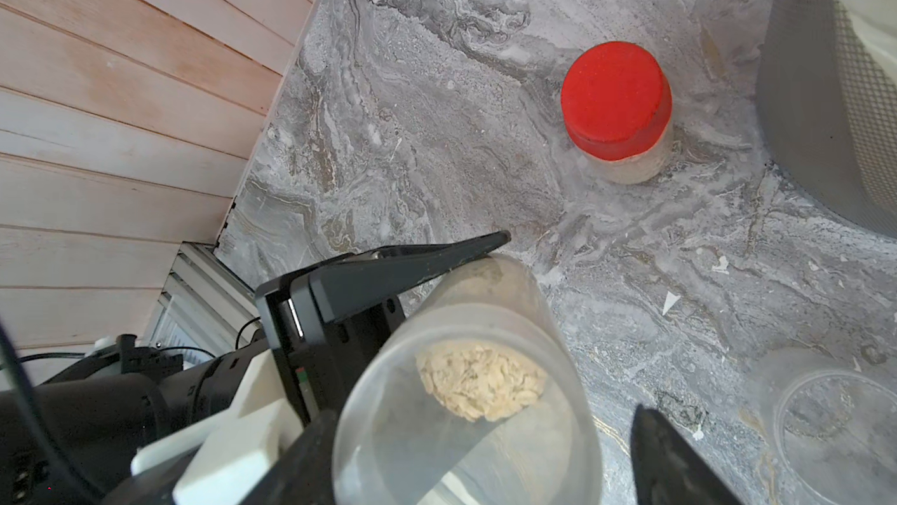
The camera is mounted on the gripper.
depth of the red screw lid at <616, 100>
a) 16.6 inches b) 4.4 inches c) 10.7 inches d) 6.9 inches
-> c
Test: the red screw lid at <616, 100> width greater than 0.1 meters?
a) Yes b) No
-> b
